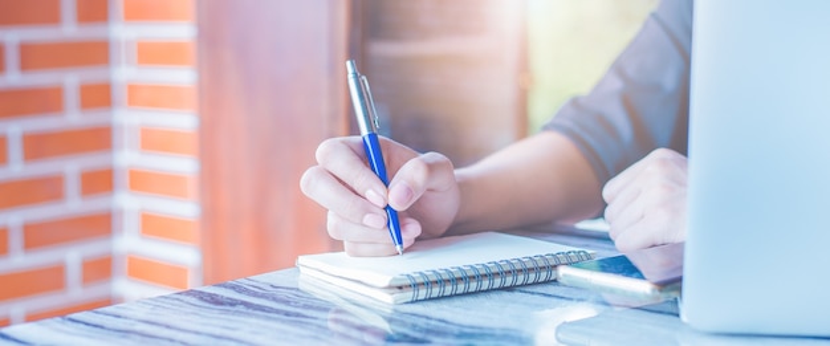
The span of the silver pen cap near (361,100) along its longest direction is 5.6 centimetres.
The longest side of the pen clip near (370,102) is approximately 4.2 centimetres.
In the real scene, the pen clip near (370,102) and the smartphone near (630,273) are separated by 29.5 centimetres, point to point.
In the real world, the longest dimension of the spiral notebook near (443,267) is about 19.8 centimetres.
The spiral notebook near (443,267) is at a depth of 103.6 centimetres.
